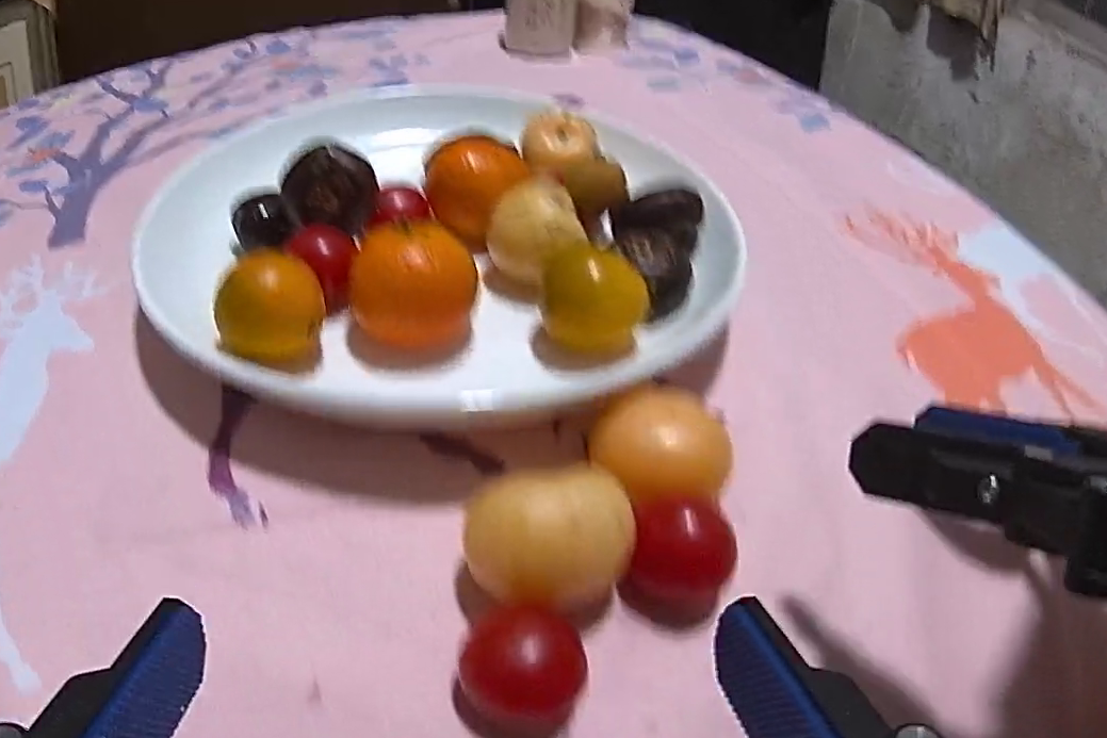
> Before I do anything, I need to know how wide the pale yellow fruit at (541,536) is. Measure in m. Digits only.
0.042
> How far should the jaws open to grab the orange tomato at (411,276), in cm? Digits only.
4.4
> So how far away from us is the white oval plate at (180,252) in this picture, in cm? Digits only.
25.1
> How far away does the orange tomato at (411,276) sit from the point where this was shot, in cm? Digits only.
21.0
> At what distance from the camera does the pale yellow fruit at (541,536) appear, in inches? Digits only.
5.9
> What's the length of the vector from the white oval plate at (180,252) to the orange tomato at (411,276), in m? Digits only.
0.112
